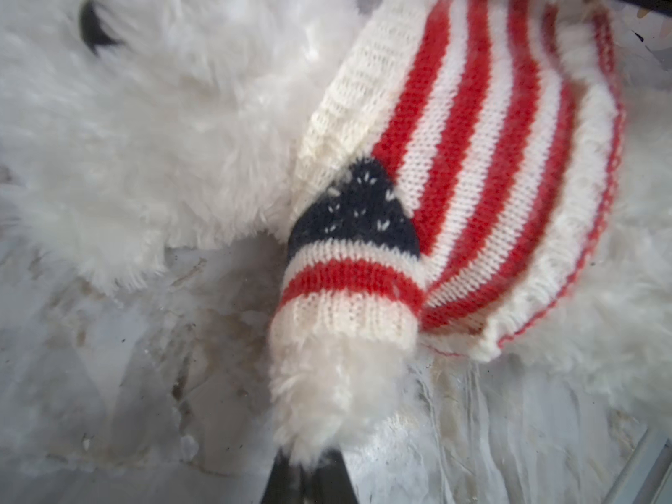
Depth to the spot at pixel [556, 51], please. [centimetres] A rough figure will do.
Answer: 11 cm.
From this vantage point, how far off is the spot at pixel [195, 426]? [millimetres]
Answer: 106 mm.
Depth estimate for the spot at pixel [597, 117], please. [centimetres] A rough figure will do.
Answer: 10 cm.
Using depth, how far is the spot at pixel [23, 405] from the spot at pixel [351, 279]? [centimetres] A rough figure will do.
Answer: 13 cm.
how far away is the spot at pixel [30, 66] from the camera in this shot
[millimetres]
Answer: 72 mm.
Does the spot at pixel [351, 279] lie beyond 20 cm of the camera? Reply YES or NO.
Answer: NO.
